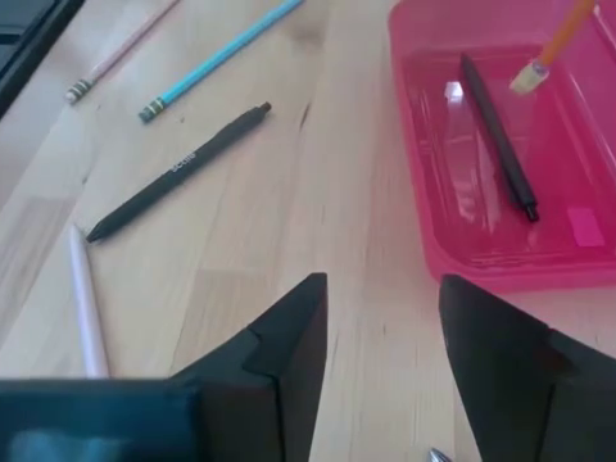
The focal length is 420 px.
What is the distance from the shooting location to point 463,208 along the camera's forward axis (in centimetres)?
23.9

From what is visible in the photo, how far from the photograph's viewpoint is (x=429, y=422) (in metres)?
0.184

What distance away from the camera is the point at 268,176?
0.268 metres

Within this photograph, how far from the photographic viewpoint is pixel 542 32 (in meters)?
0.292

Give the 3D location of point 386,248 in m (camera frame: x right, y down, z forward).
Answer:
(0.045, 0.010, 0.232)

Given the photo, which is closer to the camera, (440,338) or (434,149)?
(440,338)

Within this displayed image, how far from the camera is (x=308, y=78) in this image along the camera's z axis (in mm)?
311

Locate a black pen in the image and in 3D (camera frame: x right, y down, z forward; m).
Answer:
(493, 119), at (0.121, -0.073, 0.262)

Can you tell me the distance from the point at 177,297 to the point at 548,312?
0.196 metres

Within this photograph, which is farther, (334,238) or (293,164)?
(293,164)

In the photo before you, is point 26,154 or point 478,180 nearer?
point 478,180

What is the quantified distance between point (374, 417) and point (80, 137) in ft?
0.884

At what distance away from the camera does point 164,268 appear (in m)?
0.243

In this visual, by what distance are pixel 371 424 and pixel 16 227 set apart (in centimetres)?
24.2

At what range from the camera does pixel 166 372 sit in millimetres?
212

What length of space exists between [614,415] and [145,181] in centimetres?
27.8

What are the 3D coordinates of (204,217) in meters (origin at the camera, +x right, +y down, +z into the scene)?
(-0.061, -0.008, 0.258)

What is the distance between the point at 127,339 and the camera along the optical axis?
22.4cm
